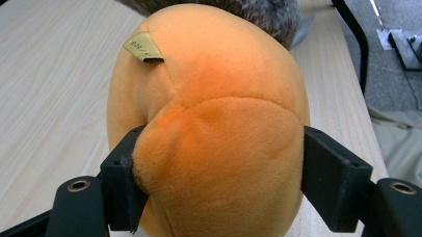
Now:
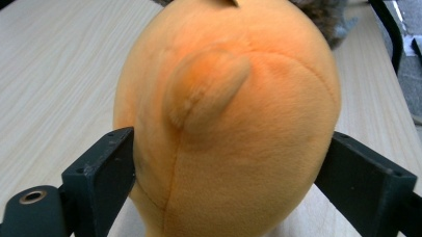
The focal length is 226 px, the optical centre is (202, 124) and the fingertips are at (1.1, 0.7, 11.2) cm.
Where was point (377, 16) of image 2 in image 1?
[342, 19]
